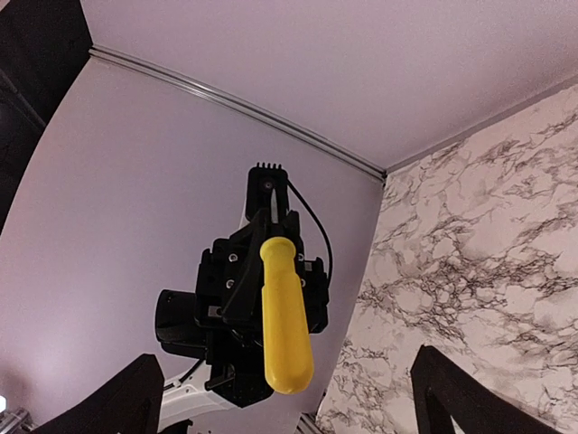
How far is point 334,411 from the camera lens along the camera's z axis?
2.028 ft

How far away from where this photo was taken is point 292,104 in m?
0.768

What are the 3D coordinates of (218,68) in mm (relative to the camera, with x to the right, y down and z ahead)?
(-160, -366, 711)

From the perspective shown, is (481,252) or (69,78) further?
(69,78)

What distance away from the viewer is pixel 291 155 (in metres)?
0.859

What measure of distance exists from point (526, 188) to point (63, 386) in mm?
1052

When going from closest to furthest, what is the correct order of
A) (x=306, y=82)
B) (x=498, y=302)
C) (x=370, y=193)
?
(x=498, y=302) → (x=306, y=82) → (x=370, y=193)

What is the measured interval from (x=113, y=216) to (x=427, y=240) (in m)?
0.716

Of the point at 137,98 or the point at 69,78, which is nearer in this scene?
the point at 137,98

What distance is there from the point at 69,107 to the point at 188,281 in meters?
0.580

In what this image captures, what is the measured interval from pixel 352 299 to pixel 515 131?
0.577 meters

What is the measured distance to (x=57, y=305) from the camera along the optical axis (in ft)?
1.960

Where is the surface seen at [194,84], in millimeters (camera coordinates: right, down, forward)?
(-241, -359, 788)

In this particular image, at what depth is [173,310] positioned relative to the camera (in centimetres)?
27.9

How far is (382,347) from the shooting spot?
1.910 ft

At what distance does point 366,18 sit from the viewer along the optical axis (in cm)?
44.5

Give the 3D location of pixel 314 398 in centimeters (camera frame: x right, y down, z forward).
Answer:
(8.8, 49.1, 73.4)

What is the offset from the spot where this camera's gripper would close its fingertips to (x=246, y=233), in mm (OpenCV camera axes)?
(-27, -38, 116)

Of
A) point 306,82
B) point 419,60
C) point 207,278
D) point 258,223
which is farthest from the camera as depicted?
point 306,82

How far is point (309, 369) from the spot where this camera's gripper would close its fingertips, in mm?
12

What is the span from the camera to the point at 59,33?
7.530 ft

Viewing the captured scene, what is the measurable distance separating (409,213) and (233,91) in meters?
0.550

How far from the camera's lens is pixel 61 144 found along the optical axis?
66.3 centimetres

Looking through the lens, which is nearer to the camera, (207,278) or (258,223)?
(258,223)

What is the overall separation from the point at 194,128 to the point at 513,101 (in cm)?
75.2

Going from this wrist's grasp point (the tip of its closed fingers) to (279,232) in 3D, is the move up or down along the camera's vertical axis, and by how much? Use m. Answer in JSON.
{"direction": "up", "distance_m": 0.041}

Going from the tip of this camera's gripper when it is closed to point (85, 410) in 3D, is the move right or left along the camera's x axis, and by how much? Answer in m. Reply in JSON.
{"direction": "left", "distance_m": 0.051}
